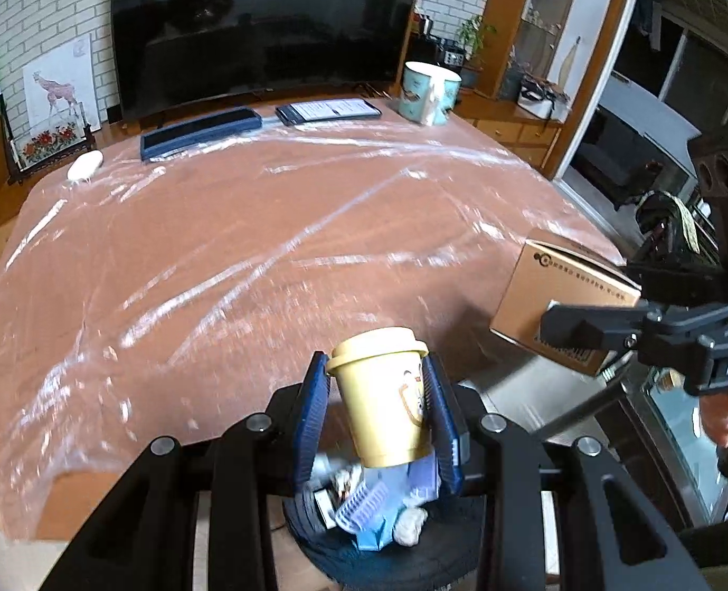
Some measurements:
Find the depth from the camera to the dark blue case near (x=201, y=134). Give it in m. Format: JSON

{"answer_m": 0.312}

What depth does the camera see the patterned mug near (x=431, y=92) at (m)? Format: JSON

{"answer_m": 0.382}

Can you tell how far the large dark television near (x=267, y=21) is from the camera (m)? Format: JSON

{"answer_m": 0.842}

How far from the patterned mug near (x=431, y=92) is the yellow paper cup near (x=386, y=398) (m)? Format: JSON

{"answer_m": 0.434}

